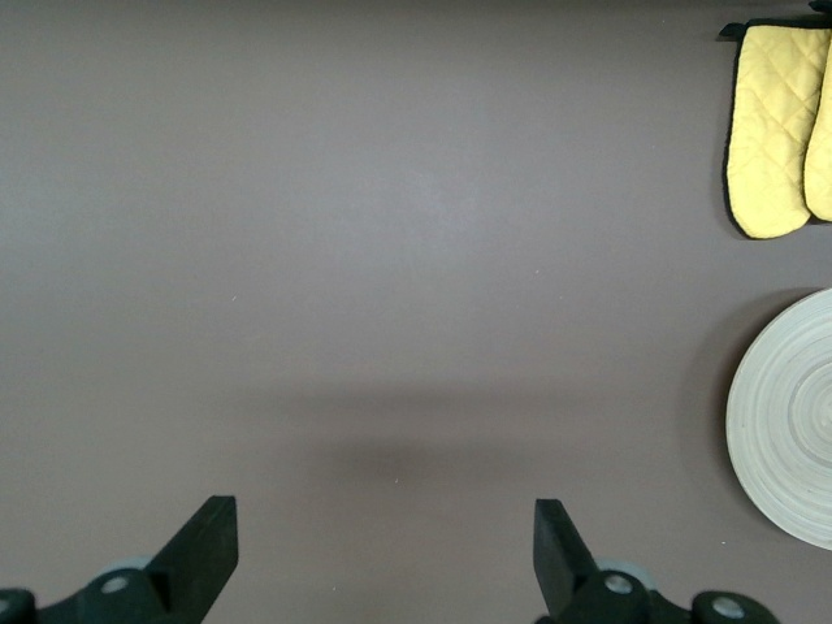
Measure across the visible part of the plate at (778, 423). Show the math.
Physical span ≈ 23.4 cm
Edge pixels: (779, 316), (779, 525)
Span in the image = 525 − 316 = 209 px
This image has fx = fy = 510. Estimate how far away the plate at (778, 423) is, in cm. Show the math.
Depth = focal length × physical span ÷ span in the image = 510 × 23.4 ÷ 209 = 57.1 cm
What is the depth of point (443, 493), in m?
0.577
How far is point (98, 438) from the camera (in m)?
0.577
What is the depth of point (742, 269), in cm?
55.9
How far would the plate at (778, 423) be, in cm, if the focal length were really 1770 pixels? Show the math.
Depth = focal length × physical span ÷ span in the image = 1770 × 23.4 ÷ 209 = 198.2 cm
